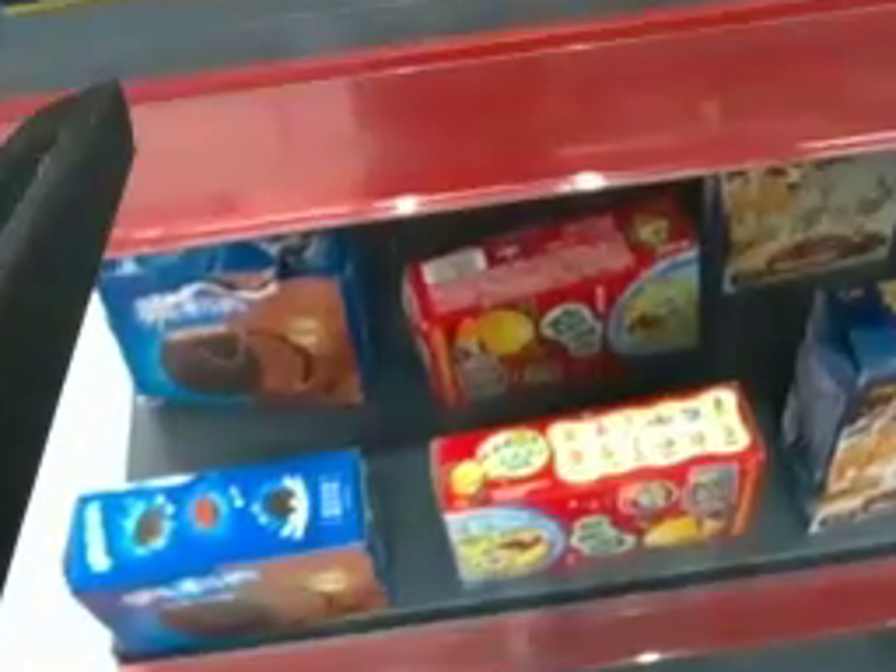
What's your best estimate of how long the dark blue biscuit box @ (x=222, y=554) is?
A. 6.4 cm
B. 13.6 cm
B
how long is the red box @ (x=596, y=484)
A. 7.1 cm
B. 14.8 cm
B
